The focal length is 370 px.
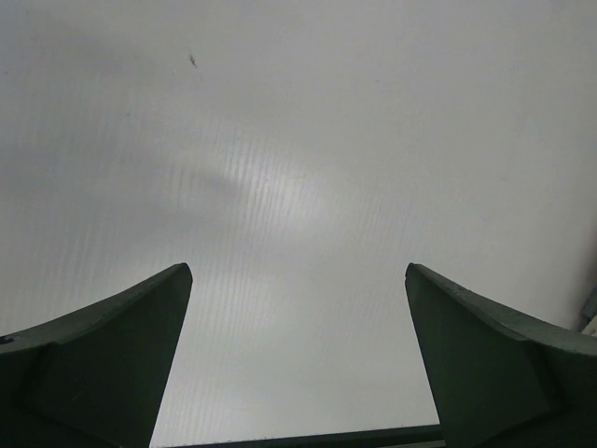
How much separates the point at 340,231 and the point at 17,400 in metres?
0.242

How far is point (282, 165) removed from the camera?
0.842 feet

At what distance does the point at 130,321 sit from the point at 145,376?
0.021m

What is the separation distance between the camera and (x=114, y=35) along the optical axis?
20.2 cm

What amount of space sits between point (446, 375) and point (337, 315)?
198 mm

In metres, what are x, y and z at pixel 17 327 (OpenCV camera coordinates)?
(-0.167, 0.057, 0.220)

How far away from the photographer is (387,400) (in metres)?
0.353

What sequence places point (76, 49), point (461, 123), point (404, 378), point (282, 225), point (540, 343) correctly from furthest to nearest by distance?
point (404, 378), point (461, 123), point (282, 225), point (76, 49), point (540, 343)

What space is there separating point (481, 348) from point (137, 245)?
20.7cm

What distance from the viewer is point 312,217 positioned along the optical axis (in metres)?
0.275

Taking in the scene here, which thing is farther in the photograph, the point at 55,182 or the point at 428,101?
the point at 428,101

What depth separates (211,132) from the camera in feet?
0.767

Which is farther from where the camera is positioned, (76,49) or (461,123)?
(461,123)

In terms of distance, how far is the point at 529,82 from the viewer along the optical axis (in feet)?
1.074

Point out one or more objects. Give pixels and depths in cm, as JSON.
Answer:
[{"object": "white table", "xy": [308, 131], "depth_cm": 25.8}]

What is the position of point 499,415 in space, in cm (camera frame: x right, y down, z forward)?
(4.5, 4.1, 8.0)

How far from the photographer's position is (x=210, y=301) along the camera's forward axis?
10.27 inches

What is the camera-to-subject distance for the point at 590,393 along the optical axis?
0.180 feet
